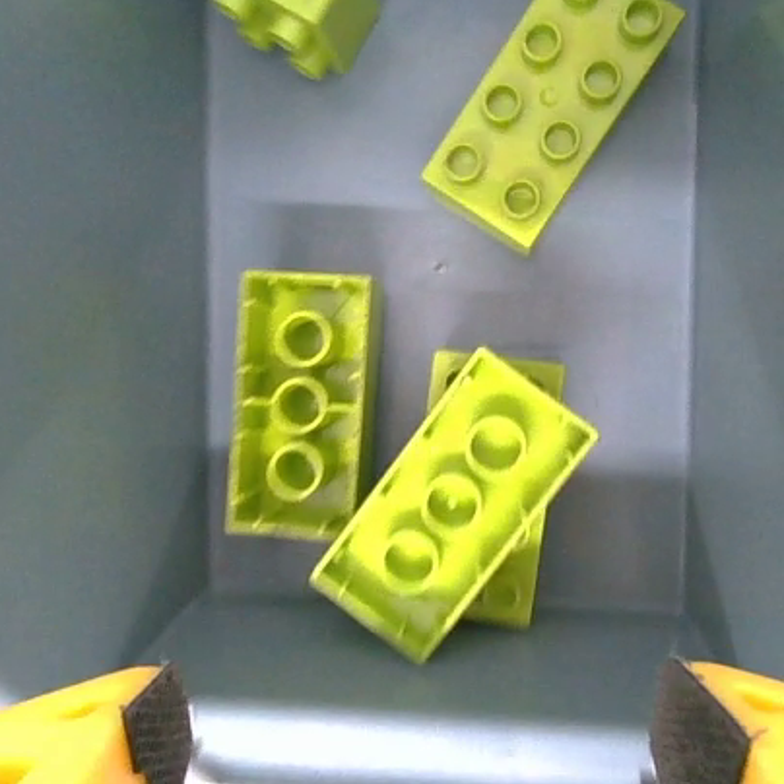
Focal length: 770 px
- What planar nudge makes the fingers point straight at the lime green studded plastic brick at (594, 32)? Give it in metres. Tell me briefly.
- Approximately 0.041 m right and 0.075 m up.
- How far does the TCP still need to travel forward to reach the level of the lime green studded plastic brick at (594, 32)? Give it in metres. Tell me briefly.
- Around 0.128 m forward.
